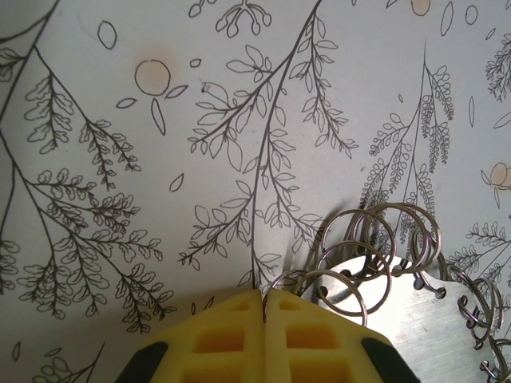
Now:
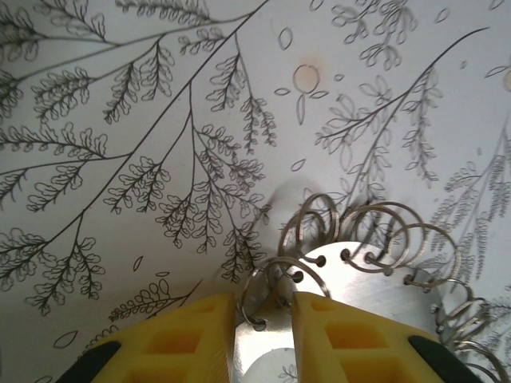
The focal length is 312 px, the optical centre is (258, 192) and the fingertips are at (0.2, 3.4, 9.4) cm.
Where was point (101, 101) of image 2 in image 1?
out of view
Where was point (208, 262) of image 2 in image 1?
[105, 322]
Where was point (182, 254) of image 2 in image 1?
[69, 323]
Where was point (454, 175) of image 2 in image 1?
[377, 134]
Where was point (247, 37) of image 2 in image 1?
[55, 49]
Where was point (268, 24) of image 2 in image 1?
[76, 23]
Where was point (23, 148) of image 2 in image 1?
out of view
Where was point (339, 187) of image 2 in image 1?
[238, 191]
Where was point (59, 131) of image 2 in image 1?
out of view
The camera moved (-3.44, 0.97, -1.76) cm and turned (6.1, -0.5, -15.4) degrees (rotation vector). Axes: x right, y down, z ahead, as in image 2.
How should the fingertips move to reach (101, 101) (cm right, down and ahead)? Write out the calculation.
Match in image 1: out of view, so can't triangulate
Depth ~ 8.5 cm
Right of the camera = (x - centre x) * depth / focal length = (101 - 258) * 8.5 / 312 = -4.3 cm
Down from the camera = (y - centre y) * depth / focal length = (101 - 192) * 8.5 / 312 = -2.5 cm
Offset = (right, down, depth) - fingertips = (-4.3, -2.5, 8.5) - (0.2, 3.4, 9.4) = (-4.5, -5.9, -0.9) cm
Between the fingers? no
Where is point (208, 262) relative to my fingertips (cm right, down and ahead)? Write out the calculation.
Match in image 1: (105, 322)
Lens distortion: small
Without the rotation = (105, 322) rotated by (-6.1, 0.5, 15.4) degrees = (67, 314)
Shift in x = 67 - 208 = -141 px
Pixels from centre = 67 - 258 = -191 px
Depth = (focal length * move right - pixels from centre * move ahead) / shift = (312 * (-3.44) - (-191) * (-1.76)) / (-141) = (-1073.28 - 336.16) / (-141) = -1409.44 / (-141) = 10.0 cm
Right of the camera = (x - centre x) * depth / focal length = (208 - 258) * 10.0 / 312 = -1.6 cm
Down from the camera = (y - centre y) * depth / focal length = (262 - 192) * 10.0 / 312 = 2.2 cm
Offset = (right, down, depth) - fingertips = (-1.6, 2.2, 10.0) - (0.2, 3.4, 9.4) = (-1.8, -1.2, 0.6) cm
Between the fingers? maybe
